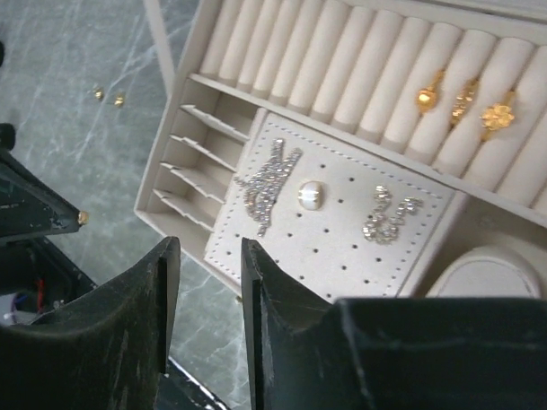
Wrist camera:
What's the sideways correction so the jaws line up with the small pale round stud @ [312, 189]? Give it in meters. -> Right: 0.050 m.
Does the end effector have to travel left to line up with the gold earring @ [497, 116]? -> No.
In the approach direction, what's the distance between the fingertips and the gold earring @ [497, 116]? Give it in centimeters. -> 4.1 cm.
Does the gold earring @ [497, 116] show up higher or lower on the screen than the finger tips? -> Higher.
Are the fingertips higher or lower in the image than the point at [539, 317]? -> Higher.
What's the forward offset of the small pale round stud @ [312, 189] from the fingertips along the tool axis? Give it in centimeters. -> 4.9 cm.
